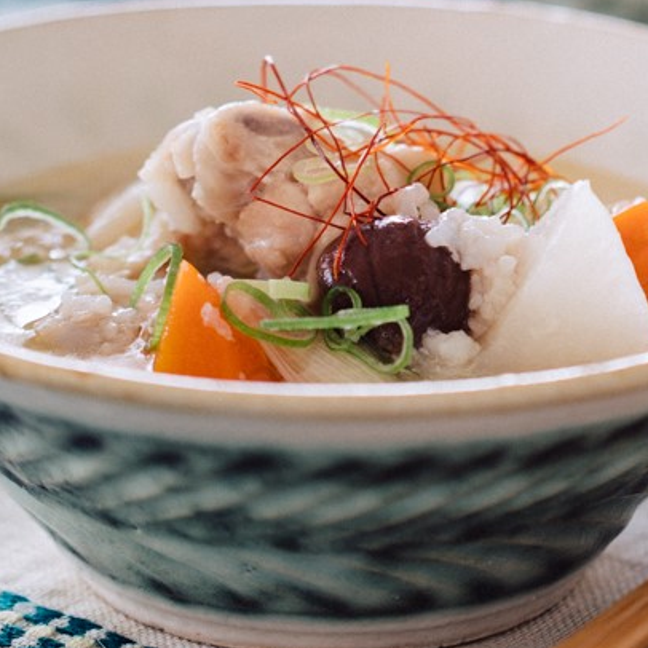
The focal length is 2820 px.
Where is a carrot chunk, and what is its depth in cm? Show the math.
Location: (206, 335)
Opposite edges: (173, 288), (260, 380)
Size in pixels = sqrt((260 - 173)^2 + (380 - 288)^2) = 127 px
Real size: about 1.9 cm
Depth = focal length * real size / size in pixels = 2820 * 1.9 / 127 = 42.2 cm
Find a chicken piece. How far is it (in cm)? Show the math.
Location: (257, 189)
Opposite edges: (139, 173), (404, 182)
Size in pixels = sqrt((404 - 139)^2 + (182 - 173)^2) = 265 px
Real size: about 4.2 cm
Depth = focal length * real size / size in pixels = 2820 * 4.2 / 265 = 44.7 cm
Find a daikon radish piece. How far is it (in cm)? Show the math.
Location: (570, 294)
Opposite edges: (533, 369), (608, 211)
Size in pixels = sqrt((608 - 533)^2 + (369 - 211)^2) = 175 px
Real size: about 2.7 cm
Depth = focal length * real size / size in pixels = 2820 * 2.7 / 175 = 43.5 cm
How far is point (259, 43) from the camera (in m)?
0.529
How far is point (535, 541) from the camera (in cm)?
42.5
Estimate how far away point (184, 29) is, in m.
0.531
